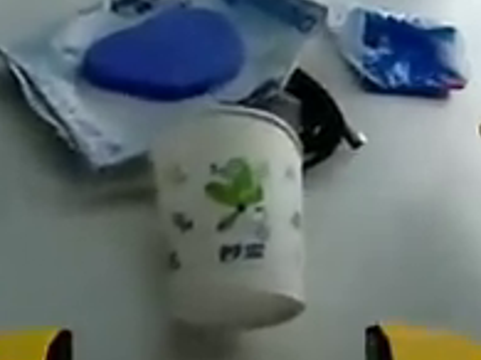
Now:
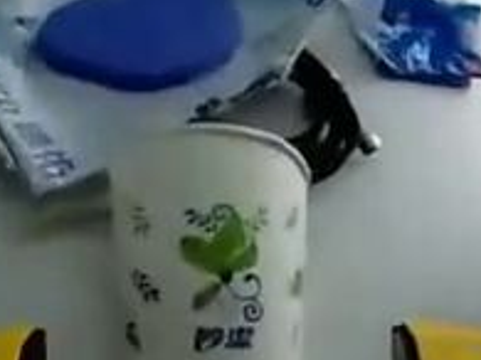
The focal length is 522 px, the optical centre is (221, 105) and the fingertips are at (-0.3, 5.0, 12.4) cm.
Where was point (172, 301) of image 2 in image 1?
[202, 227]
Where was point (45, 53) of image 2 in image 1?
[90, 74]
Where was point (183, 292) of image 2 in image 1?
[210, 220]
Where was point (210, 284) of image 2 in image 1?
[230, 214]
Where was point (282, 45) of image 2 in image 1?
[278, 62]
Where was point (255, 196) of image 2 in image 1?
[260, 154]
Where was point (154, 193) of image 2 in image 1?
[185, 157]
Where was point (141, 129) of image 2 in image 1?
[170, 125]
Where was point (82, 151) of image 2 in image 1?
[127, 140]
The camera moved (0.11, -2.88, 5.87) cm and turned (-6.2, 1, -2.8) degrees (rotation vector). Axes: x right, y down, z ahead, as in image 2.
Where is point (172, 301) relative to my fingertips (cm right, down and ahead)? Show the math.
Match in image 1: (202, 227)
Lens distortion: significant, but it mostly cancels in the depth
Corrected for the turn = (202, 227) rotated by (6.2, -1, 2.8) degrees = (189, 168)
Shift in y = 168 - 301 = -133 px
Pixels from centre = 168 - 105 = 63 px
Depth = (focal length · move down - pixels from centre · move ahead) / shift = (522 · (-2.88) - 63 · 5.87) / (-133) = (-1503.36 - 369.81) / (-133) = -1873.17 / (-133) = 14.1 cm
Right of the camera ≈ -1.4 cm
Down from the camera ≈ 5.6 cm
Offset = (right, down, depth) - fingertips = (-1.4, 5.6, 14.1) - (-0.3, 5.0, 12.4) = (-1.1, 0.6, 1.7) cm
Would the fingertips close on that exact spot? no
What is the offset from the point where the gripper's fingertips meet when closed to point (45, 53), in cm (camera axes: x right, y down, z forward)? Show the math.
Match in image 1: (90, 74)
Lens distortion: small
Corrected for the turn = (90, 74) rotated by (6.2, -1, 2.8) degrees = (82, 10)
Shift in y = 10 - 53 = -43 px
Pixels from centre = 10 - 105 = -95 px
Depth = (focal length · move down - pixels from centre · move ahead) / shift = (522 · (-2.88) - (-95) · 5.87) / (-43) = (-1503.36 - (-557.65)) / (-43) = -945.71 / (-43) = 22.0 cm
Right of the camera ≈ -7.7 cm
Down from the camera ≈ -2.3 cm
Offset = (right, down, depth) - fingertips = (-7.7, -2.3, 22.0) - (-0.3, 5.0, 12.4) = (-7.4, -7.3, 9.6) cm
Would the fingertips close on that exact spot? no
